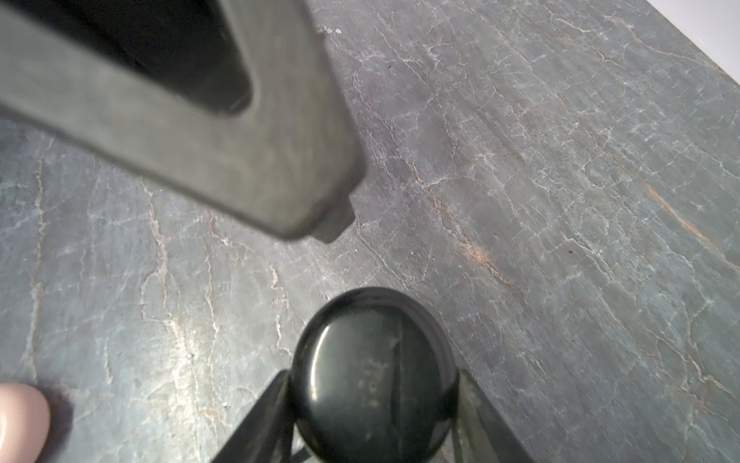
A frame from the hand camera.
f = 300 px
### From this vantage point, how far off is the point at x=517, y=279 (inches)?
8.1 inches.

### How far away does the point at x=125, y=292 sit from the point where this was shot (inches)?
7.4 inches.

### What's the spatial distance between the point at x=517, y=279 and the case at x=372, y=385 (inches)?
6.4 inches.

### How far apart are the point at x=125, y=292 and the point at x=414, y=30 in real space, point to point (inches)?
13.2 inches.

### When you look at this photo, can you tell me which of the two, the case at x=372, y=385 or the point at x=598, y=424, is positioned farther away from the camera that took it?
The point at x=598, y=424.

